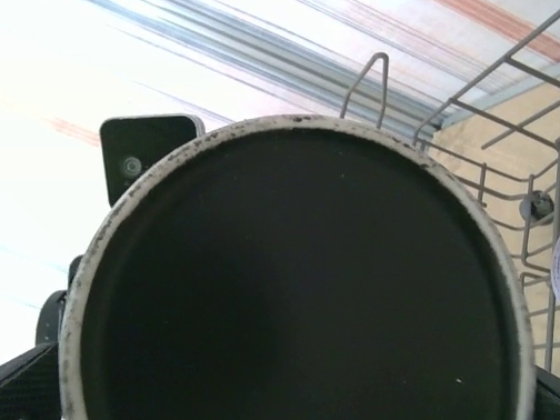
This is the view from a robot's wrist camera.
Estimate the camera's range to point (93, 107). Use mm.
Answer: 745
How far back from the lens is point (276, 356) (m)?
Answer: 0.089
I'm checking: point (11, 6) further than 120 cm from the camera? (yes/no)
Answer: No.
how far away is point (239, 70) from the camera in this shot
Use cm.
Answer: 79.3
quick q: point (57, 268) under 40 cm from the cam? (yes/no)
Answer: No.
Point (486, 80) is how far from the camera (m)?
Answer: 0.664
